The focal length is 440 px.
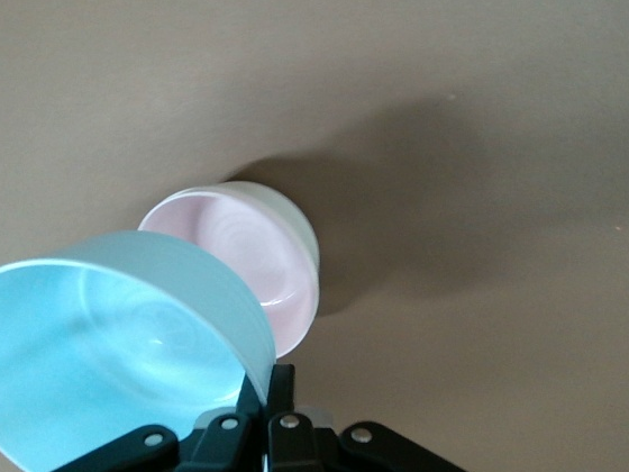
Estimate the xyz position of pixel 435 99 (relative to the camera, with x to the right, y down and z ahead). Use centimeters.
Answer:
(6.6, -7.4, 23.7)

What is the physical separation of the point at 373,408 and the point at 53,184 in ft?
1.002

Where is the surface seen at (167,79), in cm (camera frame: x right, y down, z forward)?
(-9.2, -9.9, 26.8)

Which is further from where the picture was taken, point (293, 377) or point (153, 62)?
point (153, 62)

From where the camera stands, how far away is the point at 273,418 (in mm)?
119

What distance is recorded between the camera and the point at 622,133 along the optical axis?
0.221 m

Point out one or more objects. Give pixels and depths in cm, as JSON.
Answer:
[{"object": "pink bowl", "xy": [263, 255], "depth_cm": 26.9}, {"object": "white bowl", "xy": [302, 233], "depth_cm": 26.2}]

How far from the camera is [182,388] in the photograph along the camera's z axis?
7.42 inches

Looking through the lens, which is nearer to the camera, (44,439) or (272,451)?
(272,451)

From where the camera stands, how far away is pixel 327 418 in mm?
180

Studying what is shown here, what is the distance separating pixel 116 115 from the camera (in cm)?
28.8

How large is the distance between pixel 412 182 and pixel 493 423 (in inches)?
7.54

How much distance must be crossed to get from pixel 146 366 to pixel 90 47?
0.209 m

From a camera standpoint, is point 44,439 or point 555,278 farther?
point 555,278

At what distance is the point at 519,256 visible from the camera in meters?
0.263

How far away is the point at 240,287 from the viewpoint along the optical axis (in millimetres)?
149

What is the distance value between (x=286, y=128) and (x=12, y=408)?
19.3 cm

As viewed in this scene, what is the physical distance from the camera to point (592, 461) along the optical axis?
0.310 meters
